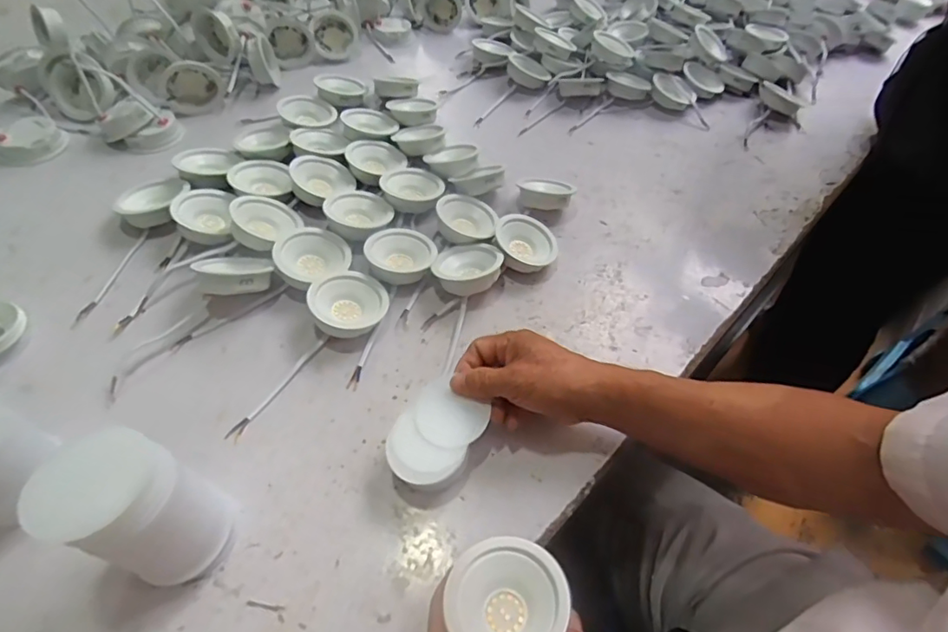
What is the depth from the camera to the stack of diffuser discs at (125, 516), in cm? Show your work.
Edges: (37, 468), (226, 542)
Physical span across the view: about 12.8 cm
Span in the image = sqrt((226 - 37)^2 + (542 - 468)^2) = 203 px
Focal length: about 530 px
Distance = focal length * physical span / span in the image = 530 * 12.8 / 203 = 33.4 cm
